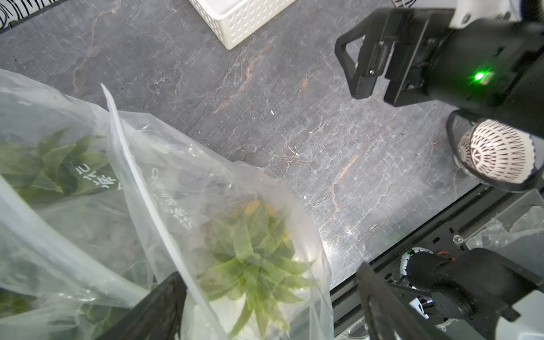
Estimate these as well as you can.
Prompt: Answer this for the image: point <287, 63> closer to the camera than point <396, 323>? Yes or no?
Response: No.

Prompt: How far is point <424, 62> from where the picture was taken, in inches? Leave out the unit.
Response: 6.2

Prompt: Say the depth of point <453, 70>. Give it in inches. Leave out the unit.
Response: 5.8

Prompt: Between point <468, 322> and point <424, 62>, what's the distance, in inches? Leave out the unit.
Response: 11.6

